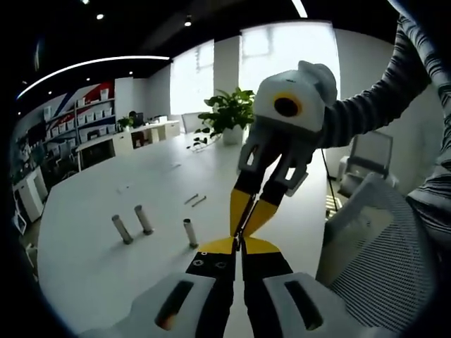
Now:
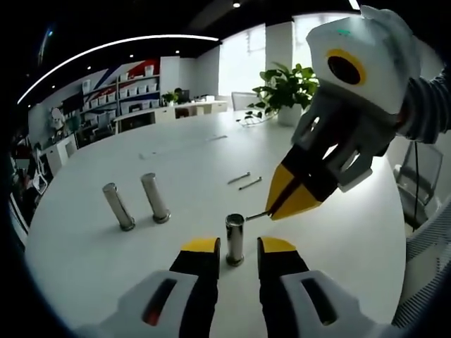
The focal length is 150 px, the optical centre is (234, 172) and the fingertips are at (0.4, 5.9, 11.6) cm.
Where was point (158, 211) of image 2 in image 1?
[146, 227]
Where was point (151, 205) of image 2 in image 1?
[142, 223]
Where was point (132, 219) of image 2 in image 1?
[130, 235]
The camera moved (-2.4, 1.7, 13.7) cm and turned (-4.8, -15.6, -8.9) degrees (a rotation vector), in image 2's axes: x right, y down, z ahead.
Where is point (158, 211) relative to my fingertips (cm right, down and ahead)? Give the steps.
Match in image 1: (146, 227)
Lens distortion: too large to triangulate
Depth by eye: about 16.7 cm
Right of the camera: about -9.7 cm
Down from the camera: about 5.0 cm
Offset = (right, down, depth) - fingertips = (-9.7, 5.0, 16.7) - (0.4, 5.9, 11.6) = (-10.1, -0.9, 5.1) cm
Between the fingers? no
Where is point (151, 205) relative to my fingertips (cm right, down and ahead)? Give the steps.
Match in image 1: (142, 223)
Lens distortion: too large to triangulate
Depth by eye: about 16.2 cm
Right of the camera: about -10.3 cm
Down from the camera: about 4.1 cm
Offset = (right, down, depth) - fingertips = (-10.3, 4.1, 16.2) - (0.4, 5.9, 11.6) = (-10.7, -1.8, 4.6) cm
Between the fingers? no
